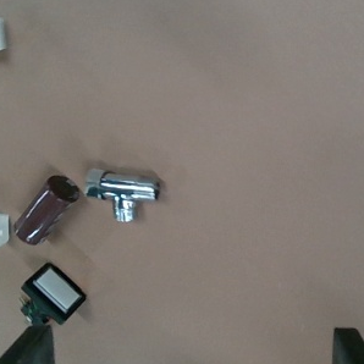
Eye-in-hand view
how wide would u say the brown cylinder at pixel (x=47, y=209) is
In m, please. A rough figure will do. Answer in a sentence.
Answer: The brown cylinder at pixel (x=47, y=209) has a width of 0.03 m.
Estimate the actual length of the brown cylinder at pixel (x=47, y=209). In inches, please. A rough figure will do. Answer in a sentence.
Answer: The longest measurement of the brown cylinder at pixel (x=47, y=209) is around 3 in.
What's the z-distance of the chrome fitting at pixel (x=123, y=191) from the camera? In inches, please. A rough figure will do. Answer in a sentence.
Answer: The chrome fitting at pixel (x=123, y=191) is at a depth of 15 in.
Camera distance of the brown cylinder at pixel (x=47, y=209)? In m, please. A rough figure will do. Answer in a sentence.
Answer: From where the picture was taken, the brown cylinder at pixel (x=47, y=209) is about 0.39 m away.
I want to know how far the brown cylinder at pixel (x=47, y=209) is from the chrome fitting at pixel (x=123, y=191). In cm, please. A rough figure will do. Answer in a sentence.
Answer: The segment joining the brown cylinder at pixel (x=47, y=209) and the chrome fitting at pixel (x=123, y=191) has a length of 7 cm.
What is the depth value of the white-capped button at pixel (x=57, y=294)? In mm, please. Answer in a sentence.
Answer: The camera sees the white-capped button at pixel (x=57, y=294) at a depth of 421 mm.
